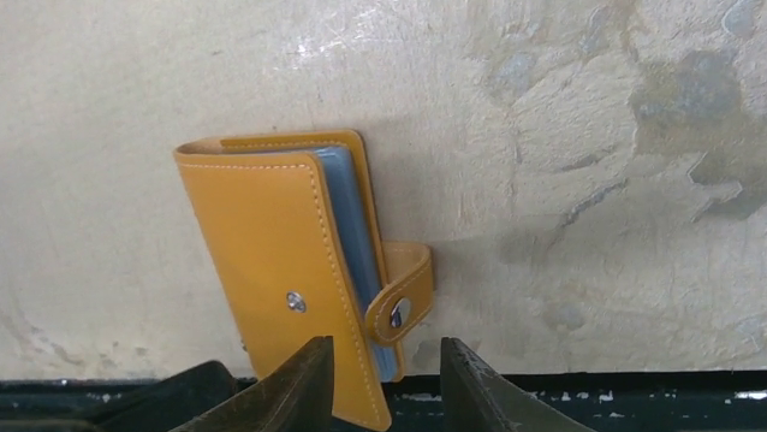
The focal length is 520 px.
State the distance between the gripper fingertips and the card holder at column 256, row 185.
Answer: 0.064 m.
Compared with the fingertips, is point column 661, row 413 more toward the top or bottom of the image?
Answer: Bottom.
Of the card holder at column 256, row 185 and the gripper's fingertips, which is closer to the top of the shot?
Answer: The card holder at column 256, row 185.
